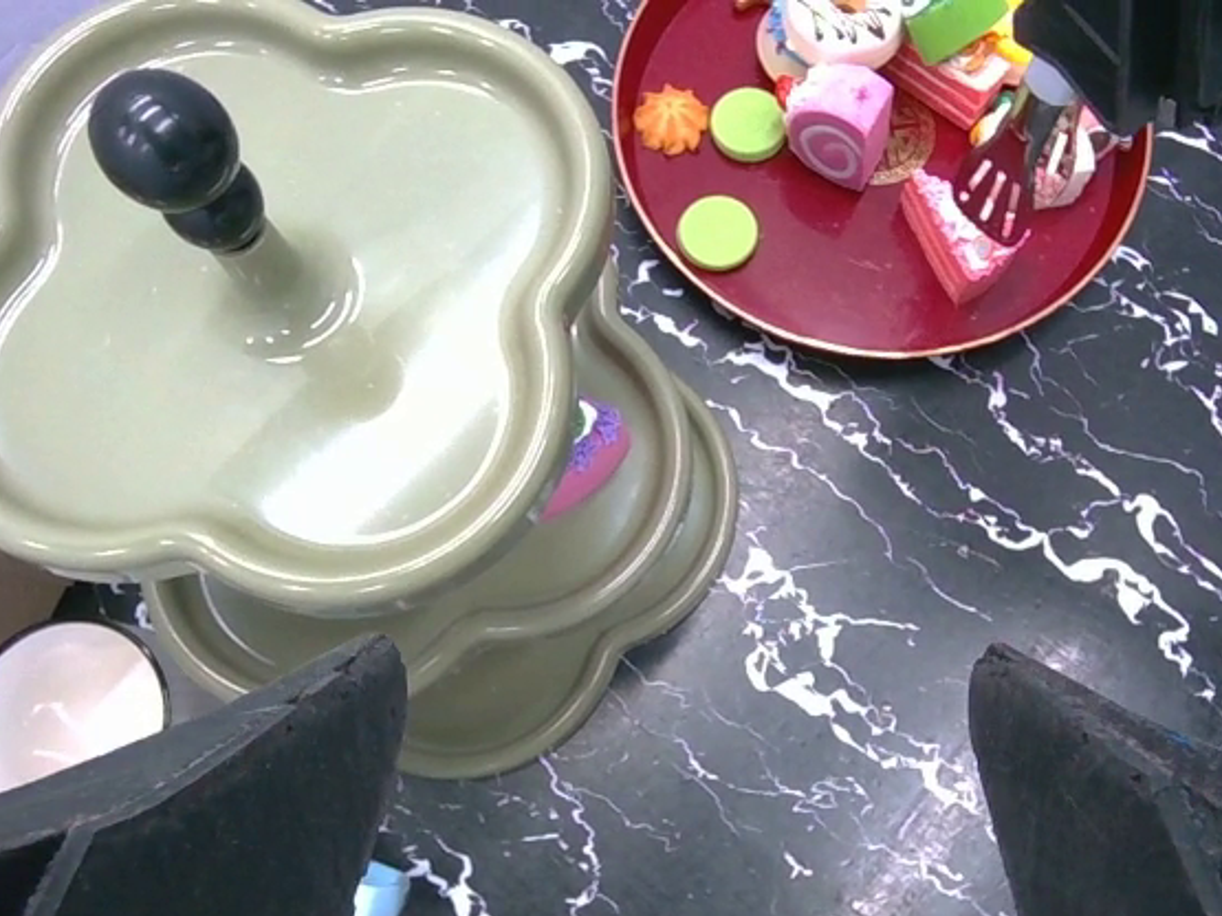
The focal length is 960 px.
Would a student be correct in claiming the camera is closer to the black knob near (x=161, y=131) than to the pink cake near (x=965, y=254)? yes
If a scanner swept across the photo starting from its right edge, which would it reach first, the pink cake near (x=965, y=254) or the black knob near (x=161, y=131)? the pink cake
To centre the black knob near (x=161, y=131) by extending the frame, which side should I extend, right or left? left
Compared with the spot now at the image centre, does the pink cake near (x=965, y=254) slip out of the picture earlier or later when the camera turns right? later
